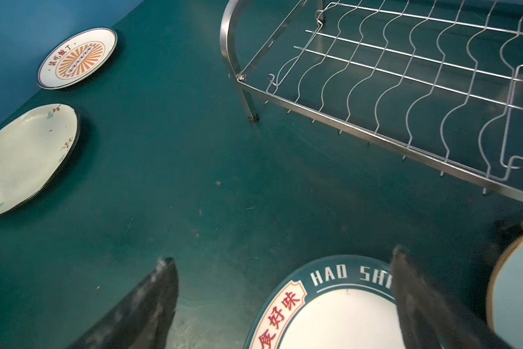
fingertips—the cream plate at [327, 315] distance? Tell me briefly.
Estimated at 16.6 centimetres.
